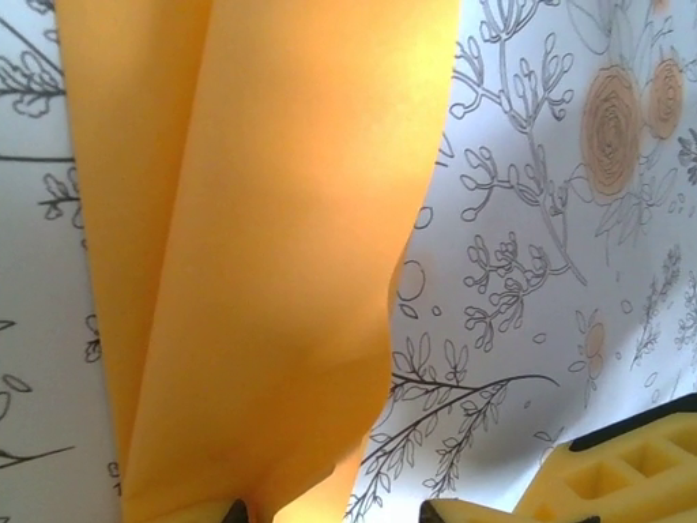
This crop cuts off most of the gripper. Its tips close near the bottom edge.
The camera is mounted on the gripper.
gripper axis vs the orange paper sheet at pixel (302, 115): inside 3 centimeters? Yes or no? no
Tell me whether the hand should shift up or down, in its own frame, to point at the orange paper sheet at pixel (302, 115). up
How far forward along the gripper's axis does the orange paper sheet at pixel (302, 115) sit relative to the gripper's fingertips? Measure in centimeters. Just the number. 1.8
